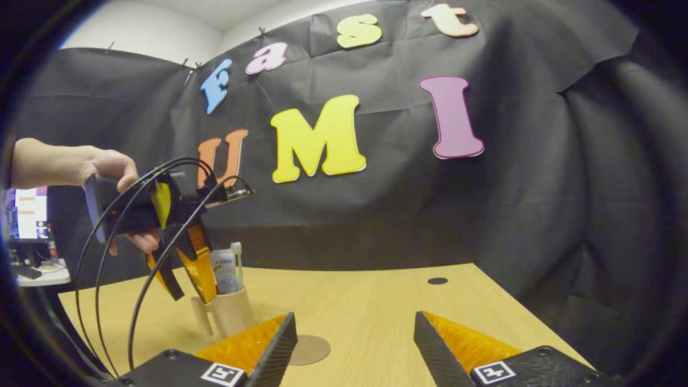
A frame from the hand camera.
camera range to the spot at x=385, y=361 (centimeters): 24.0
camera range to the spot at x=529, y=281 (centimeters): 50.6
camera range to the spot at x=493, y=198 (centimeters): 58.3
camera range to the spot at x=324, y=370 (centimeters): 23.1
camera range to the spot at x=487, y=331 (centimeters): 26.0
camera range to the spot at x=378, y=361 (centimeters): 24.5
